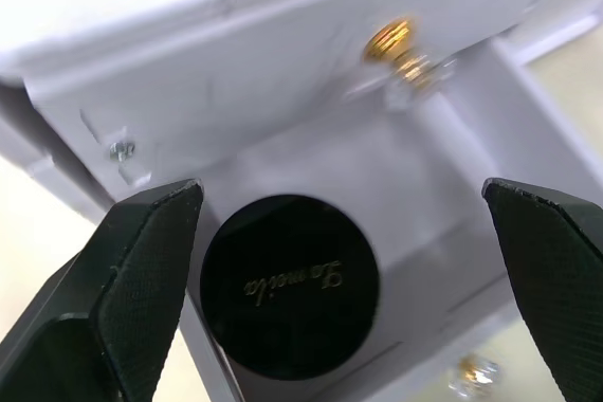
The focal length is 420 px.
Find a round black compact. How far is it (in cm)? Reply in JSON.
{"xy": [291, 278], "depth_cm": 11.8}
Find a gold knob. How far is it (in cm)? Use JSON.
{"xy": [393, 48], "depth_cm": 10.4}
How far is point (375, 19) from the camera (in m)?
0.096
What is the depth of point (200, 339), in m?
0.105
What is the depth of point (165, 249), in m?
0.076
